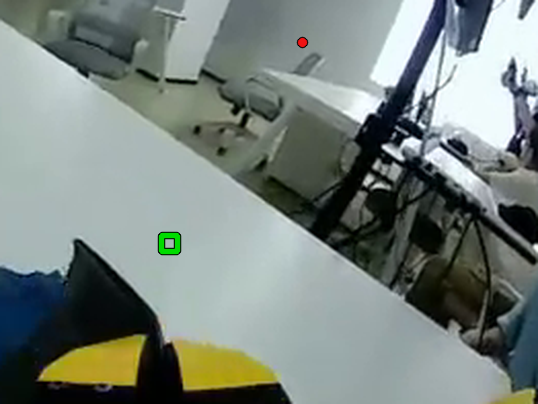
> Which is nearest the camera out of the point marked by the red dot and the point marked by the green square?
the point marked by the green square
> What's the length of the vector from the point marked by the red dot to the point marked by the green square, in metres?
4.50 m
